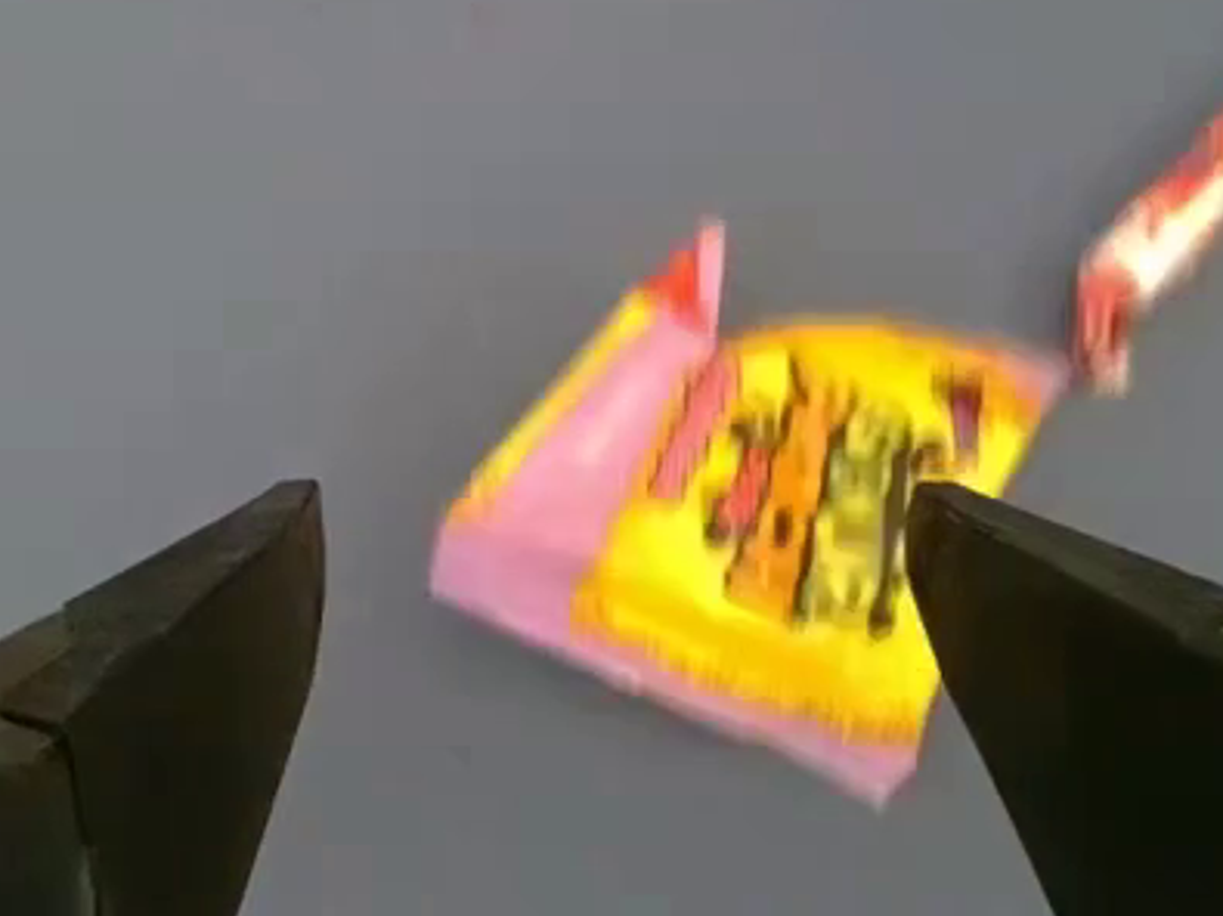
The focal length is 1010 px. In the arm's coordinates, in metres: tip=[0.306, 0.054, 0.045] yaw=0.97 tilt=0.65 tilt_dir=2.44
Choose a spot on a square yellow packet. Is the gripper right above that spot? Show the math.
Square yellow packet: pixel (753, 543)
Where the gripper would land: (584, 576)
Error right in the picture ≈ 0.024 m
Error up in the picture ≈ 0.004 m
Picture right, in the arm's axes = (cos(yaw), sin(yaw)) = (cos(0.97), sin(0.97)) = (0.565, 0.825)
Picture up, in the arm's axes = (-sin(yaw), cos(yaw)) = (-0.825, 0.565)
Move = error right × picture right + error up × picture up = 0.024 × (0.565, 0.825) + 0.004 × (-0.825, 0.565) = (0.010, 0.022) m
New position = tip + move = (0.306, 0.054) + (0.010, 0.022) = (0.316, 0.076) m
Length of the move = √(0.010² + 0.022²) = 0.024 m
Lined up (within 0.02 m)? 0.024 ≥ 0.02, so no
